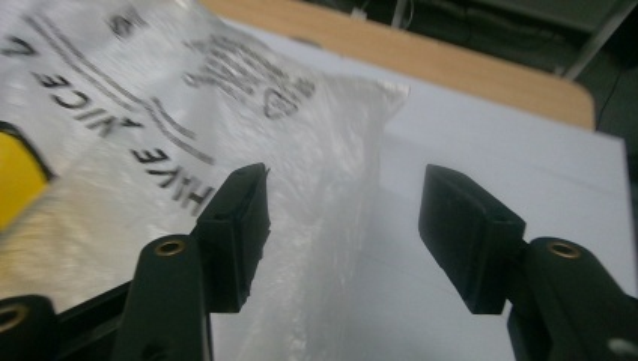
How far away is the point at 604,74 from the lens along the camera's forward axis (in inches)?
53.38

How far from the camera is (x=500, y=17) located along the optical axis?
1599 mm

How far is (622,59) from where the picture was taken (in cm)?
142.3

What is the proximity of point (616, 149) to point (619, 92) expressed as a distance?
1.497 meters

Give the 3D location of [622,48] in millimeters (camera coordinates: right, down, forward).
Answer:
(1322, -572, 1419)

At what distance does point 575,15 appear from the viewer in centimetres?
119.9

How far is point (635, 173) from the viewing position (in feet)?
3.165

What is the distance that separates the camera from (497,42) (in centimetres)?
149.1

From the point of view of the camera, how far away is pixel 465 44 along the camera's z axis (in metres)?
1.476

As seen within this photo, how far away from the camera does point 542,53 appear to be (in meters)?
1.452

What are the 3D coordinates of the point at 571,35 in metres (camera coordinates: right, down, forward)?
(1.129, -0.649, 1.452)

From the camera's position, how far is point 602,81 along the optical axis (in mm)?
1325

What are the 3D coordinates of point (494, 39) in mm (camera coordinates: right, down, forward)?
(814, -651, 1505)
